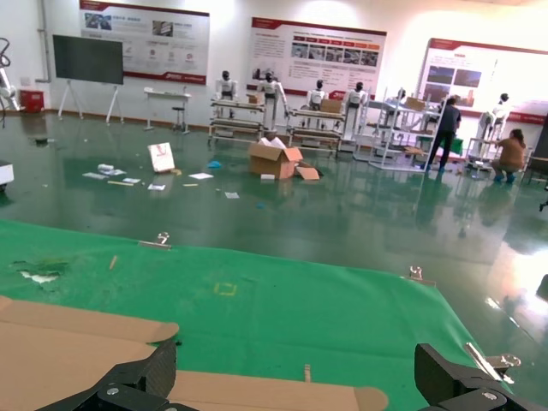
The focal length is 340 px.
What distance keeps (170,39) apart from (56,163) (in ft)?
7.67

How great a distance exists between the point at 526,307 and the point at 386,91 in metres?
3.32

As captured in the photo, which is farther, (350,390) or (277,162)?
(277,162)

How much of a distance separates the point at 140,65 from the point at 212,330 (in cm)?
509.3

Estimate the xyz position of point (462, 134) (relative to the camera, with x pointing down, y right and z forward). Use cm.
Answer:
(-97.4, 247.0, 439.7)

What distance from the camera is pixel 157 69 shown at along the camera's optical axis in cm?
473.7

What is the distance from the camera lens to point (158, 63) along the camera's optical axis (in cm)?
471.1

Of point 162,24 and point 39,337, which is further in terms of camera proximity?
point 162,24

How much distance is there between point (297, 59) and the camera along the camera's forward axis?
4.40 m

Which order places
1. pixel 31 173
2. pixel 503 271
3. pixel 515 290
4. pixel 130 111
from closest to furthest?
pixel 515 290
pixel 503 271
pixel 31 173
pixel 130 111

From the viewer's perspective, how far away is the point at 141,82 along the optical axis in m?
4.87

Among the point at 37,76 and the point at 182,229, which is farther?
the point at 37,76

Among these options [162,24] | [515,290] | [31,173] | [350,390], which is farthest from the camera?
[162,24]

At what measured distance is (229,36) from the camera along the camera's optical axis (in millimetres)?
4483

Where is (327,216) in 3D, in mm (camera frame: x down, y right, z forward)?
(74, 449, 2924)

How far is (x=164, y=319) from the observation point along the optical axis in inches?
20.77

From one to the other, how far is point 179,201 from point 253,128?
8.193 feet

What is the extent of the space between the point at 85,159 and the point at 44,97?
2.18m

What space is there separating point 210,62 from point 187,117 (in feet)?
3.05

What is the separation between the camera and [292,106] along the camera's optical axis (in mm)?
4613

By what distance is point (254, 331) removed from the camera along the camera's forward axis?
525mm

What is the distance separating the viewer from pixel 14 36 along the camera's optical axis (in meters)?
4.29

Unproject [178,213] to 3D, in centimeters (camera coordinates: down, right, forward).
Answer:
(4.7, -77.4, 267.0)
